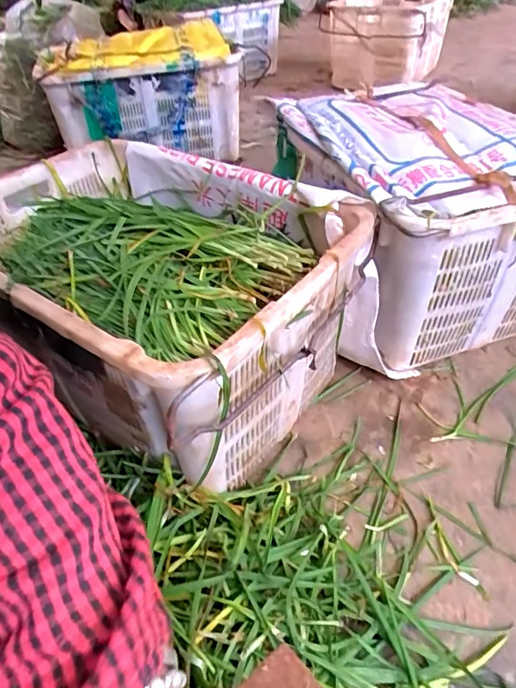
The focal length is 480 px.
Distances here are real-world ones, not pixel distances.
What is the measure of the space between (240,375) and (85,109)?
126.2cm

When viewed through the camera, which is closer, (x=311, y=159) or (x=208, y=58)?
(x=311, y=159)

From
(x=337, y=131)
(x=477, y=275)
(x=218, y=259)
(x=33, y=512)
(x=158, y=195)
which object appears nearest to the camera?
(x=33, y=512)

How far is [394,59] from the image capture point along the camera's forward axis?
229.0 centimetres

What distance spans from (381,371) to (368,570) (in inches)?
15.18

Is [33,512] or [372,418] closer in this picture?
[33,512]

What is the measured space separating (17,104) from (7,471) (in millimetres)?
2013

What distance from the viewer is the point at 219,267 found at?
2.353 ft

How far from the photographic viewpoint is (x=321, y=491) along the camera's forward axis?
78.3cm

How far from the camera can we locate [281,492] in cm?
78.1

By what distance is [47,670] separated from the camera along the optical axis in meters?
0.235

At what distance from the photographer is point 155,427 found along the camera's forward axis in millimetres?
672

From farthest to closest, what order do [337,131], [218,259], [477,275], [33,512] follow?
[337,131] > [477,275] > [218,259] > [33,512]

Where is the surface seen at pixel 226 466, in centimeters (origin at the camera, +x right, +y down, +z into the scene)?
(-4.6, 18.0, 71.3)

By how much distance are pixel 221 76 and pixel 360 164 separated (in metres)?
0.897

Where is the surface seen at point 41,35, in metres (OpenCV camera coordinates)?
(-0.792, -1.129, 1.771)

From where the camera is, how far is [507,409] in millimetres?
921

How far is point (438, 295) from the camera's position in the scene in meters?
0.850

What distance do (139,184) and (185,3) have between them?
1.628 metres

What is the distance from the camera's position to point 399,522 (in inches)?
29.83

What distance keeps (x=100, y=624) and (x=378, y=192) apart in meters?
0.707

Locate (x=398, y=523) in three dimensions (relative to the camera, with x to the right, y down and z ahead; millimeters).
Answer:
(220, 280, 756)
